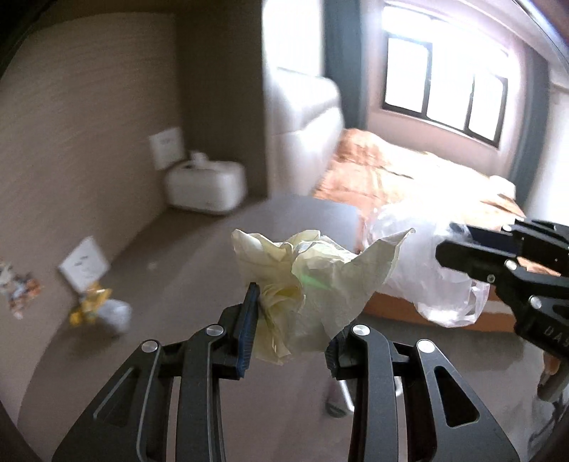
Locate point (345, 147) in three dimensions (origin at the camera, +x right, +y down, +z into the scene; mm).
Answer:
(459, -678, 1498)

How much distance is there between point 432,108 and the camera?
1684 millimetres

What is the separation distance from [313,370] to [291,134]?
0.691 metres

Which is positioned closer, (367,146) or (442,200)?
(442,200)

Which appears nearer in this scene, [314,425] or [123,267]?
[314,425]

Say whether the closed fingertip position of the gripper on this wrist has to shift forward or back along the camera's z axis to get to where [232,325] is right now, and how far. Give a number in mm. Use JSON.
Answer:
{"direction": "back", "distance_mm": 48}

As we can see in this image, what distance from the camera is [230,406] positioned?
184 mm

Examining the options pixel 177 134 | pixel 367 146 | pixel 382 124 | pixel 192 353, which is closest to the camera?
pixel 192 353

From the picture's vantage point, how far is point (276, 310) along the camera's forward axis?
0.093 metres

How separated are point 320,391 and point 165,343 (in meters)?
0.206

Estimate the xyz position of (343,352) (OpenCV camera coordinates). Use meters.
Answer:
(0.022, 0.042, 0.072)

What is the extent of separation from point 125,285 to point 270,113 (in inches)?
16.91

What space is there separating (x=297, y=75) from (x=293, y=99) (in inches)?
9.20

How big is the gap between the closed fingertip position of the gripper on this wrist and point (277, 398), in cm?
15.7

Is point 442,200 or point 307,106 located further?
point 442,200

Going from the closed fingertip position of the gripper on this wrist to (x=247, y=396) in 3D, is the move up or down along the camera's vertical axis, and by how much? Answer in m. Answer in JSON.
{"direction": "down", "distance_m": 0.142}

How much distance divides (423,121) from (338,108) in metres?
1.009

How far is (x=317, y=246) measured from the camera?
0.302ft

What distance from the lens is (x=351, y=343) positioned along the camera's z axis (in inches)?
2.95

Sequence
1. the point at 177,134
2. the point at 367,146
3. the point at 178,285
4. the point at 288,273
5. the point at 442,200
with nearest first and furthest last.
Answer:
the point at 288,273 < the point at 178,285 < the point at 177,134 < the point at 442,200 < the point at 367,146

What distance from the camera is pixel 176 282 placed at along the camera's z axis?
31.8cm

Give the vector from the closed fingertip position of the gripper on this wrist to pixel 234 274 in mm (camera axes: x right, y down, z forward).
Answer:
(-77, 22, 205)

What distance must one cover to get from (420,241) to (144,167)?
488 millimetres

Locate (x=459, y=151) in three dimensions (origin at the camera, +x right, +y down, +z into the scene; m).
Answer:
(1.972, -0.971, 1.728)

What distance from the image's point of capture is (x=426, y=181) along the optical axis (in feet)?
4.103

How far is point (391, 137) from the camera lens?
1.995 meters

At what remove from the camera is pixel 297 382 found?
21.0cm
